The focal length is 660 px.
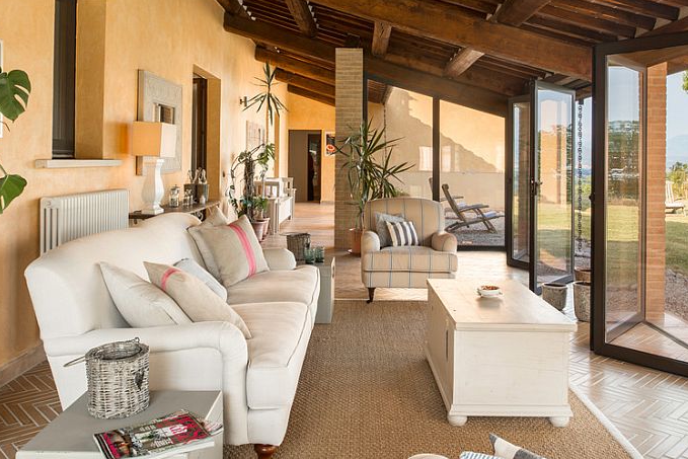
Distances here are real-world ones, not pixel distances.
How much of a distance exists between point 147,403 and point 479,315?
1726 mm

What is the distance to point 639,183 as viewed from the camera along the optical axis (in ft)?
14.0

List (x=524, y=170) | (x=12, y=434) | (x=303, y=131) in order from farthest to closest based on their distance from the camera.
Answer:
(x=303, y=131) → (x=524, y=170) → (x=12, y=434)

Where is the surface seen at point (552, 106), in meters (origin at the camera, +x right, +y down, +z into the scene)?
(2.34, -1.37, 7.34)

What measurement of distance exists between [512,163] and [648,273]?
458 centimetres

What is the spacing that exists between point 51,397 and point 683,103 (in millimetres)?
4065

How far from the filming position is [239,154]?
10.6m

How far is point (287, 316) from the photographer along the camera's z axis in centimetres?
334

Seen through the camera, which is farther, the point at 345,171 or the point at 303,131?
the point at 303,131

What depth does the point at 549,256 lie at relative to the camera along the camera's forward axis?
7.07m

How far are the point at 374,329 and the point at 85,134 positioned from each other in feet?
8.79

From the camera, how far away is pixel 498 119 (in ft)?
30.4

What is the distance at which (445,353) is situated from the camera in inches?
137

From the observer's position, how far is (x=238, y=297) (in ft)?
12.8

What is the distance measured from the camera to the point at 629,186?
14.1ft

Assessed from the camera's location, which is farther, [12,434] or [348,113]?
[348,113]

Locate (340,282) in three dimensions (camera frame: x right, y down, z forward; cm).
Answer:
(-3, 56, 708)

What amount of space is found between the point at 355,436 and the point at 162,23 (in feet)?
16.1

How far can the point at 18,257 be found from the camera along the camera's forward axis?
3999 millimetres

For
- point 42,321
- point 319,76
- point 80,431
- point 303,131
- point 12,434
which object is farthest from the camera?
point 303,131

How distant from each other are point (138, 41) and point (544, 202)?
444cm

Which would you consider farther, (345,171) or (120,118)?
(345,171)

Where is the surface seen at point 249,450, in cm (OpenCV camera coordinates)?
(-40, 95, 285)
